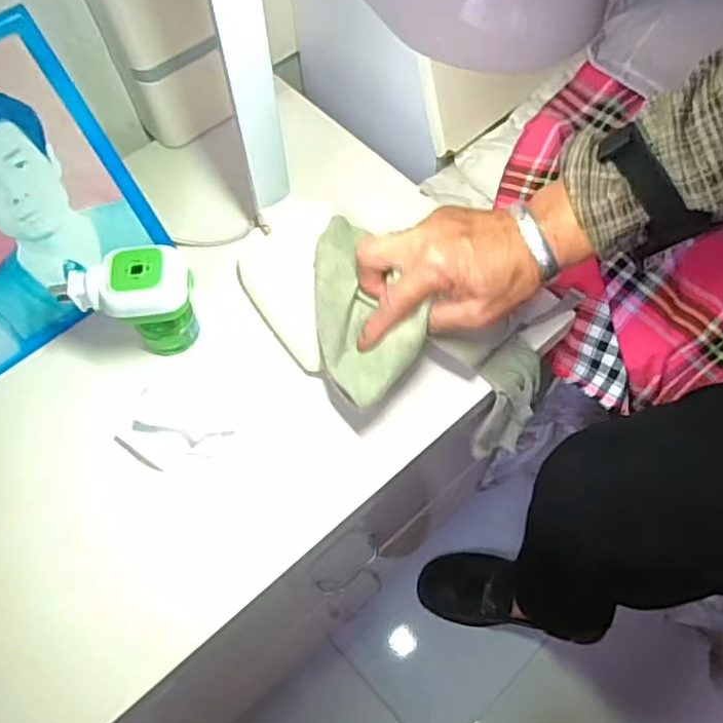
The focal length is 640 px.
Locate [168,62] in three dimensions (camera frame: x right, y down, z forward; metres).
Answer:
(-0.159, -0.248, 0.547)

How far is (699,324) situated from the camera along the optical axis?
487 mm

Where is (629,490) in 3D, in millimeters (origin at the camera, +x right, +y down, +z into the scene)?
(205, 99, 482)

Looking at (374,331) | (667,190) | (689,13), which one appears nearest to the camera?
(667,190)

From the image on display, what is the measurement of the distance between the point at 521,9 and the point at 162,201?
53.4 centimetres

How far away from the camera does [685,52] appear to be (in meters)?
0.567

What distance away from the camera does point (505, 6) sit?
15.0 cm

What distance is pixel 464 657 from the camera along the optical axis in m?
0.829

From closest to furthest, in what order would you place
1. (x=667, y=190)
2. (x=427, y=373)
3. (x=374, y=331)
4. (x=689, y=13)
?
(x=667, y=190), (x=374, y=331), (x=427, y=373), (x=689, y=13)

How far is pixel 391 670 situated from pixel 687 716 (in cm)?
35.6

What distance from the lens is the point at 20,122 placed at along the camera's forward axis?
0.457 metres

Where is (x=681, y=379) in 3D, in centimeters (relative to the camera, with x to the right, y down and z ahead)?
(25.7, 1.5, 50.6)

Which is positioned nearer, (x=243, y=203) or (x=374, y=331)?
(x=374, y=331)

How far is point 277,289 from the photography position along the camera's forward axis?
1.653 feet

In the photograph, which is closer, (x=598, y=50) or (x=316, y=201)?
(x=316, y=201)

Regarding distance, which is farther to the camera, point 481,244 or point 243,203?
point 243,203

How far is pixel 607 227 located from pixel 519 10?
0.788ft

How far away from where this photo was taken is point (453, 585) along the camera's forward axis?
0.821 metres

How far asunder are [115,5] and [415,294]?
0.325m

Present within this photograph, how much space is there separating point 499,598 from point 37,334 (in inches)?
23.90

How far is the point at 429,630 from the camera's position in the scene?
848 millimetres

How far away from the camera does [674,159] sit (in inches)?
13.65

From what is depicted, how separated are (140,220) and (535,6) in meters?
0.428
